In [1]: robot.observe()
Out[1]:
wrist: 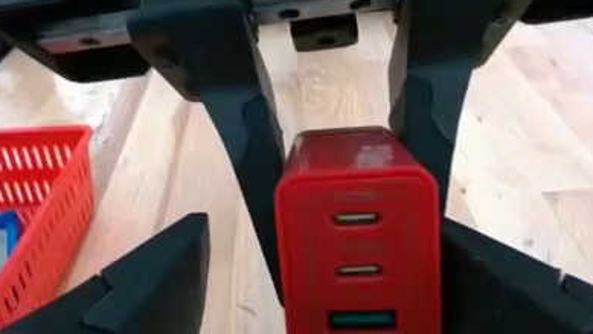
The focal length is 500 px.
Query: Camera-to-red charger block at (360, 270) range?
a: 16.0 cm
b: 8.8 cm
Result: b
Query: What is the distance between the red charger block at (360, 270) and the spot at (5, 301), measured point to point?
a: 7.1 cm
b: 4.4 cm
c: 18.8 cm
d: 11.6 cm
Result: c
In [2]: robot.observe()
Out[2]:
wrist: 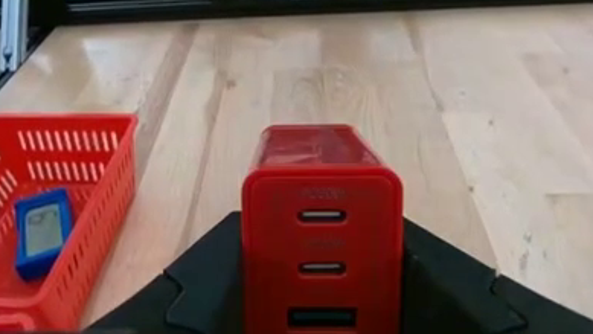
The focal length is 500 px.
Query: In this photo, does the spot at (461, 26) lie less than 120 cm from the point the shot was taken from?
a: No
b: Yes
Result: b
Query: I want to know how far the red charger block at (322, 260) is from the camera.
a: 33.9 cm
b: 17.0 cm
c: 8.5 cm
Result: c
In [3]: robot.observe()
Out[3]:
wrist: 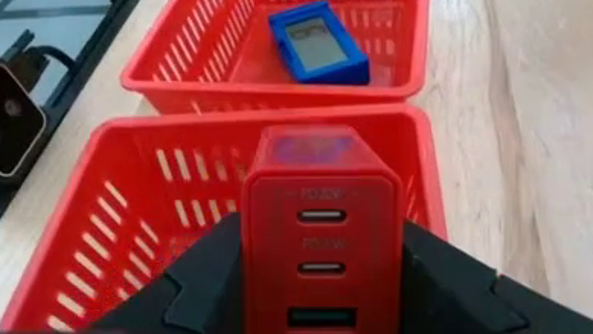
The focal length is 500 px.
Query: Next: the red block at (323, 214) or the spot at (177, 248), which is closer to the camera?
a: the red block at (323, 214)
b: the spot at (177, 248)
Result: a
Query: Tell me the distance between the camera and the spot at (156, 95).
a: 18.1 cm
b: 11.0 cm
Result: a
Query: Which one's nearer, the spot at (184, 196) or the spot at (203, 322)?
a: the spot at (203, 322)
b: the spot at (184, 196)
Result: a
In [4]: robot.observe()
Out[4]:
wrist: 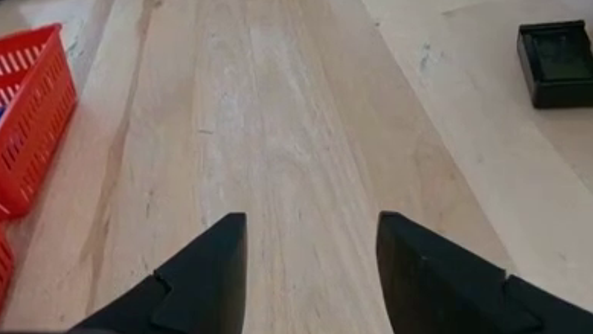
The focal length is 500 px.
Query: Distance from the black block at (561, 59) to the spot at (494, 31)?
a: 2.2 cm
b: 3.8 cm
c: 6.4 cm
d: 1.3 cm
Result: c
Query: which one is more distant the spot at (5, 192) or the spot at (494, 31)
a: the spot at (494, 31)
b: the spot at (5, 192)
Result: a
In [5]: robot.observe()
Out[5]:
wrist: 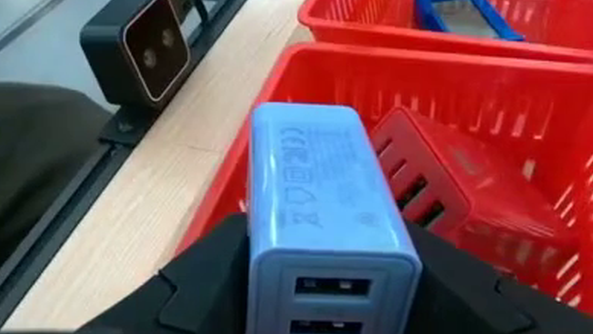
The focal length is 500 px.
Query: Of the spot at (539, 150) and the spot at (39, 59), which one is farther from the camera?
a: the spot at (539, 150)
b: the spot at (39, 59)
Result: b
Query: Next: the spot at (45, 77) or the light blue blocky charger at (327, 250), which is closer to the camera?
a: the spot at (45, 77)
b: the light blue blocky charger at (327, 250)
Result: b
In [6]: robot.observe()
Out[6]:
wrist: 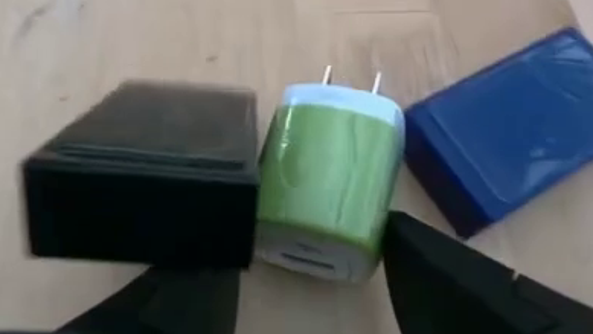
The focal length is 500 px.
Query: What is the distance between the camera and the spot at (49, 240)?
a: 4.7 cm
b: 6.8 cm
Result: b
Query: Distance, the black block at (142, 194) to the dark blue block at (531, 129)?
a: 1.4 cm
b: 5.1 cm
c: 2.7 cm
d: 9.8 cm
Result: d
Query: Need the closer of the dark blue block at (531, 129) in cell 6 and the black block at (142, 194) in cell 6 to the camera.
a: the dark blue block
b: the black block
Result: b
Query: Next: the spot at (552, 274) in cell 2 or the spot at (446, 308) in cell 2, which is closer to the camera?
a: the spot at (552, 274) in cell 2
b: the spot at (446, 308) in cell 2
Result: b
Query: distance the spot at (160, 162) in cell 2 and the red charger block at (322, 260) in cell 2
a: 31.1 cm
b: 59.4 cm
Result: a
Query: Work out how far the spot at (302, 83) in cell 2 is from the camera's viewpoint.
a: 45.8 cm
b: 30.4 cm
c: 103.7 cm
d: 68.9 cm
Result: a
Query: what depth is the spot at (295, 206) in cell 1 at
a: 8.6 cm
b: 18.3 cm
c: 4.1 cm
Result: a
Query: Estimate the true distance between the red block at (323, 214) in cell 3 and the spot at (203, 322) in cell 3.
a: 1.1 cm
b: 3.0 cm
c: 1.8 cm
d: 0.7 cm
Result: b
